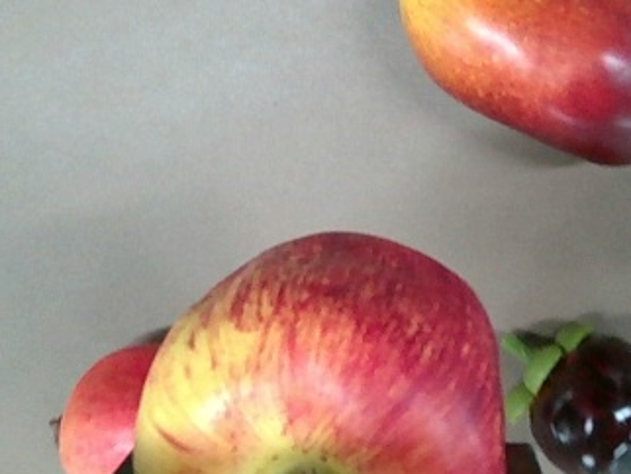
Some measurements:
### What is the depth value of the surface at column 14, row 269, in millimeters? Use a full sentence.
The range from the camera to the surface at column 14, row 269 is 393 mm.

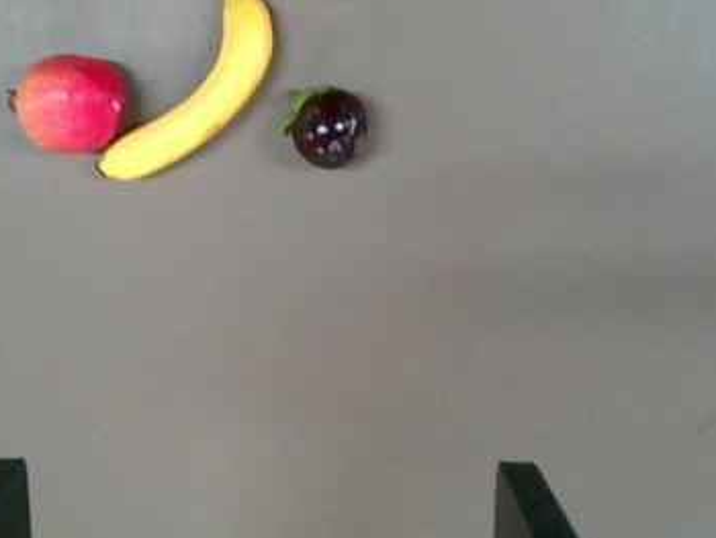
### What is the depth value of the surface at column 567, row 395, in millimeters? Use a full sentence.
The range from the camera to the surface at column 567, row 395 is 690 mm.

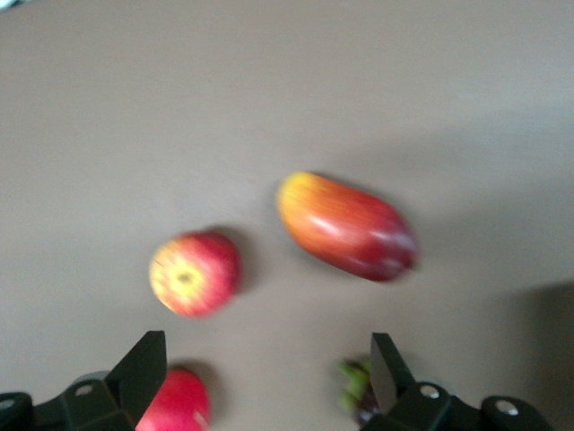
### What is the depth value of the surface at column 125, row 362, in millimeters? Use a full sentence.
The range from the camera to the surface at column 125, row 362 is 121 mm.

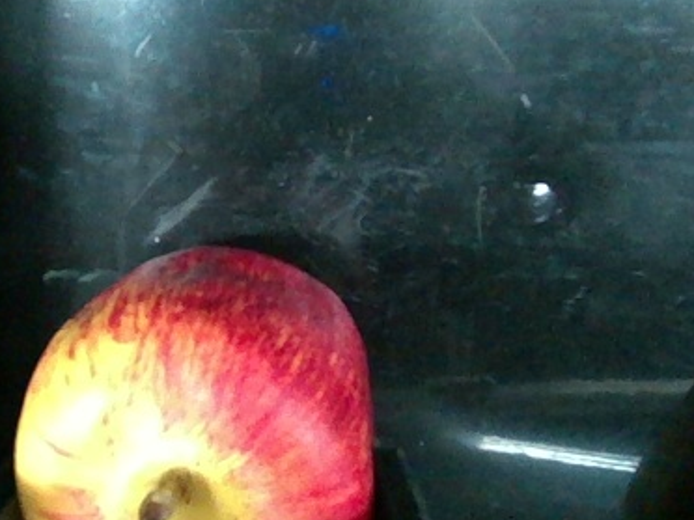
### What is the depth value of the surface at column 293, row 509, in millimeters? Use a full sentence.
The range from the camera to the surface at column 293, row 509 is 121 mm.

